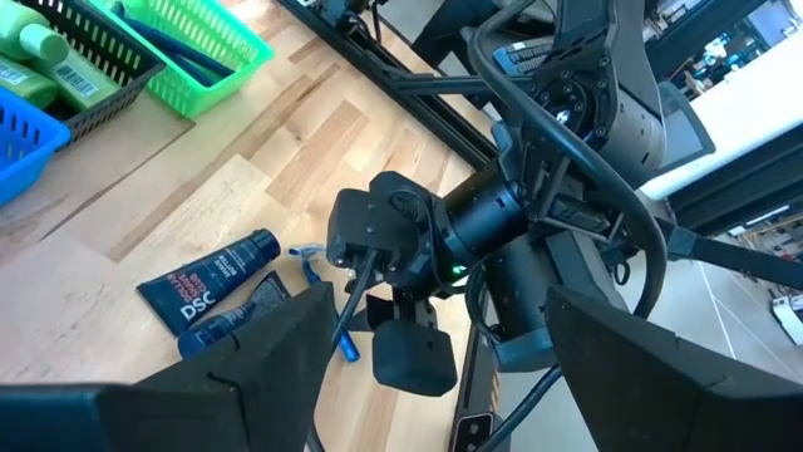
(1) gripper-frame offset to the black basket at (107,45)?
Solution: Left: 25.6 cm / up: 8.4 cm / forward: 26.4 cm.
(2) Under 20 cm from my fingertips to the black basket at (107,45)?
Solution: No.
